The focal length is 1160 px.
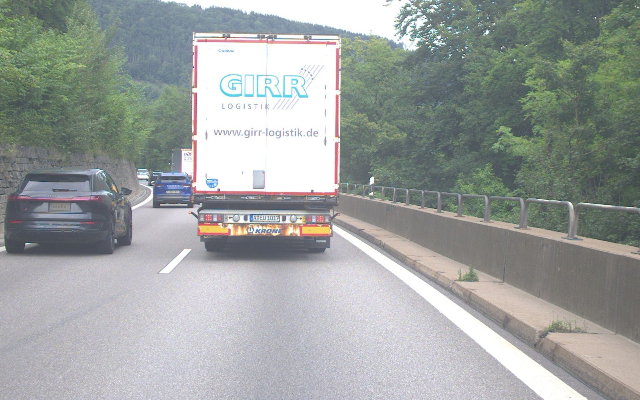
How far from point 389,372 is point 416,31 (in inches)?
2160

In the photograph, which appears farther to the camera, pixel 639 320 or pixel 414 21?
pixel 414 21

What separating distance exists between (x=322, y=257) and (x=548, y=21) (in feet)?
113

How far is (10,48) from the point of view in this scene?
1166 inches

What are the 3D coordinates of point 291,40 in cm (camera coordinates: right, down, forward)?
(-47, -263, 1921)

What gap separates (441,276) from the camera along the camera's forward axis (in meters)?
16.9

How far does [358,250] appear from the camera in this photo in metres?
23.6

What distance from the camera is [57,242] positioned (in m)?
20.0

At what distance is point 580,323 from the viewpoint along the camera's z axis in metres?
11.2

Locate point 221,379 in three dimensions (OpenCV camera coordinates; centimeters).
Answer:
(-74, 135, 877)

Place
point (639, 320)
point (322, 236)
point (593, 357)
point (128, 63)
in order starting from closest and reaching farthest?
point (593, 357) < point (639, 320) < point (322, 236) < point (128, 63)

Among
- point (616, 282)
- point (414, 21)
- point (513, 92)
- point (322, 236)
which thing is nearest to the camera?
point (616, 282)

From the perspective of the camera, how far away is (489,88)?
53508 mm

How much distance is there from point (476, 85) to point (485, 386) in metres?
45.8

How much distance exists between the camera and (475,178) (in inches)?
2172

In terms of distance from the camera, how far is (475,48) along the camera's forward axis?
57174mm

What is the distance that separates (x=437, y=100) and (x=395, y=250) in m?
37.9

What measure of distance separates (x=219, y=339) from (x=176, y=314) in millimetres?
2014

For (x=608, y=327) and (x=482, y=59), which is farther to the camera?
(x=482, y=59)

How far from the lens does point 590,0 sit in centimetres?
4904

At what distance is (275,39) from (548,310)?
8.54 m

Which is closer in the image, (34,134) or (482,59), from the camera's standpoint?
(34,134)

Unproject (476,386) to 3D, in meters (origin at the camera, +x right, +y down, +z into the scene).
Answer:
(1.16, 1.37, 8.60)
